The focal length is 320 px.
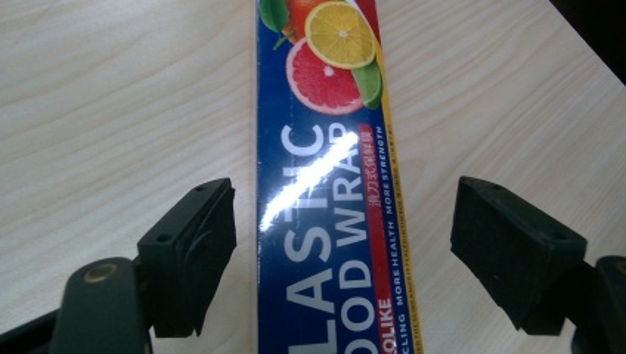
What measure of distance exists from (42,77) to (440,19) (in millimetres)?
223

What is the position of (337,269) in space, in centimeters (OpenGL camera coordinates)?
(0.7, -2.7, -9.3)

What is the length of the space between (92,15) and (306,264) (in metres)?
0.16

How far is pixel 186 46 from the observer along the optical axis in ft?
0.53

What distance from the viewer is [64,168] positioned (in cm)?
13.4

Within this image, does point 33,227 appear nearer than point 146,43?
Yes

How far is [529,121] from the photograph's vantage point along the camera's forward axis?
0.20m

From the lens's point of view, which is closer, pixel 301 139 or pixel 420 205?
pixel 301 139

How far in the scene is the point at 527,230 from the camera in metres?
0.07

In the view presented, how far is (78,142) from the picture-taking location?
0.14 meters

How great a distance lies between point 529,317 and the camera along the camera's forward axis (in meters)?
0.07

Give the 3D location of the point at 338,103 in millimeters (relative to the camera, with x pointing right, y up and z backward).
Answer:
(9, 25, -108)

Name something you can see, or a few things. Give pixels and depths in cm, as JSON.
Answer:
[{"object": "box", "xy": [332, 221], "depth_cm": 9.7}]

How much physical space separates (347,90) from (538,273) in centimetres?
7.5

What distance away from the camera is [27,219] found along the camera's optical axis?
126mm

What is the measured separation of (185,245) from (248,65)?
12.3 cm

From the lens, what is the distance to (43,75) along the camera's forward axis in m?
0.14

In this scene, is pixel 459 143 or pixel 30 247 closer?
pixel 30 247
